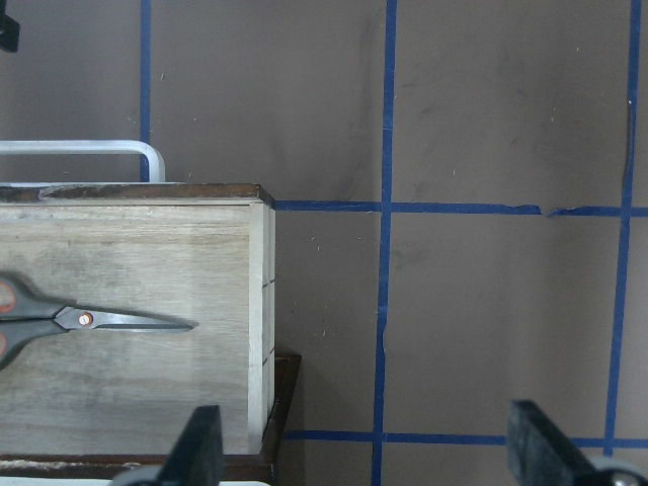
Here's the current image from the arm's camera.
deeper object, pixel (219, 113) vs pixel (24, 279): Pixel (219, 113)
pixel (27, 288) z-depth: 14.3 inches
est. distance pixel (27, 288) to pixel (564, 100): 19.9 inches
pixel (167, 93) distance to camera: 18.5 inches
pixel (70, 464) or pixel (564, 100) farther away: Pixel (564, 100)
